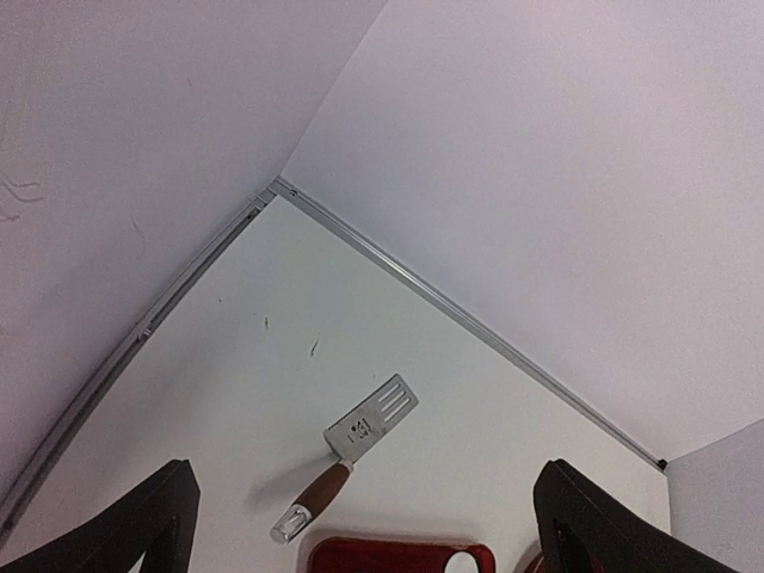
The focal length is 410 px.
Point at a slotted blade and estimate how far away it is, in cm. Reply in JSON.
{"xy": [380, 412], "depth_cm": 46.4}
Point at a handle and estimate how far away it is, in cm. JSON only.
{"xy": [319, 494], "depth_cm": 32.7}
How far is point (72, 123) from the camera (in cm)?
12.2
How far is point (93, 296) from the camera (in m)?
0.238
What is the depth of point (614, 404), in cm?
72.4
